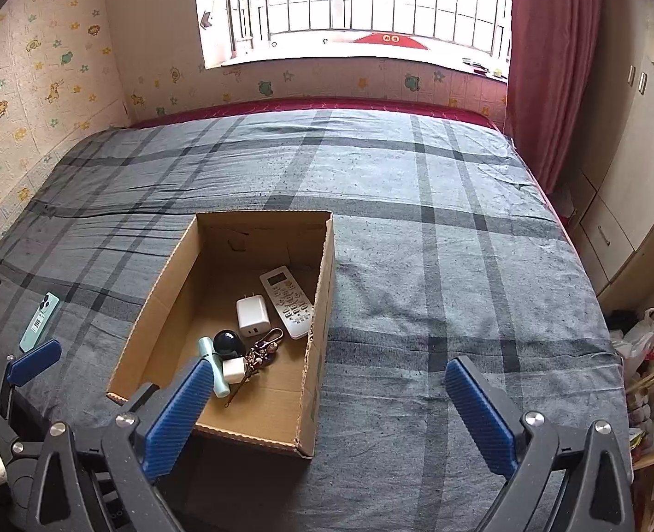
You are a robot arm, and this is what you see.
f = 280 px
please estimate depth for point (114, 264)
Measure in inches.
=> ~19.6 inches
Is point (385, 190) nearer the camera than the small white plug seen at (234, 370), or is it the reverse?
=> The small white plug seen at (234, 370)
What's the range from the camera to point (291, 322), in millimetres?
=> ~367 millimetres
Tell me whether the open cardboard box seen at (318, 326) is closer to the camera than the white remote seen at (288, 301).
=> Yes
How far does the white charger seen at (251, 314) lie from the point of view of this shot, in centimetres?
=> ~37.5 centimetres
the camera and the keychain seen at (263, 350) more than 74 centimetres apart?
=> No
